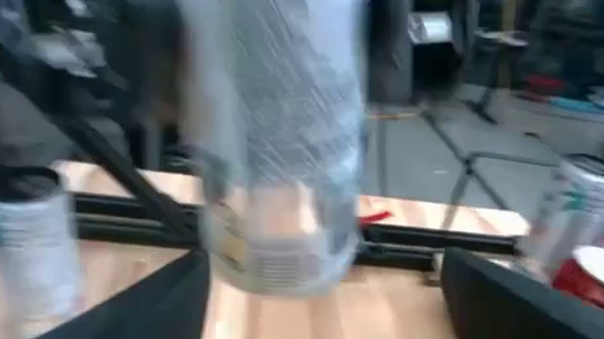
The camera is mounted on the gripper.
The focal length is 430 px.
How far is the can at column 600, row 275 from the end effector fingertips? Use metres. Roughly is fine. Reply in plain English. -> Around 0.29 meters to the can at column 600, row 275.
